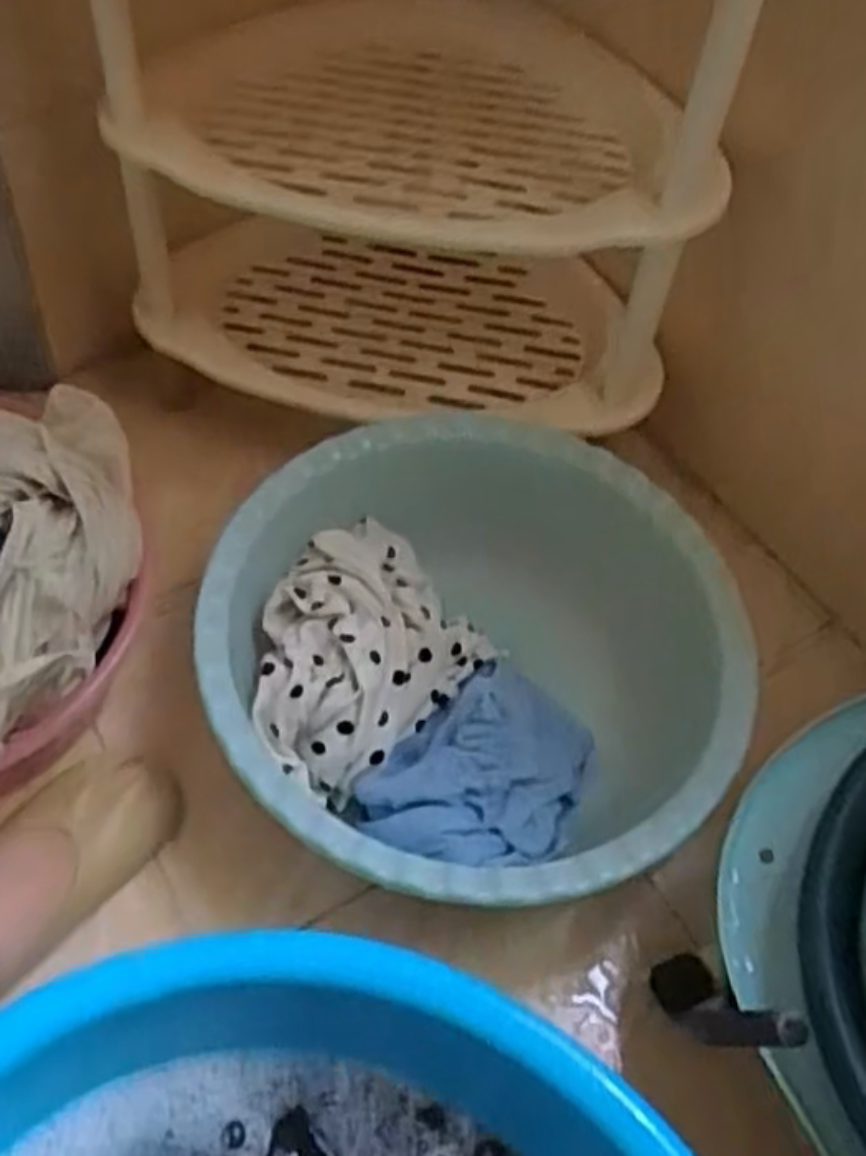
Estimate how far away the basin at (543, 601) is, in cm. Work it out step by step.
Edge pixels: (192, 661), (759, 661)
True size ~ 41.7 cm
Apparent size = 759 - 192 = 567 px
Focal length ~ 1060 px
Distance from the camera = focal length * true size / apparent size = 1060 * 41.7 / 567 = 78.0 cm
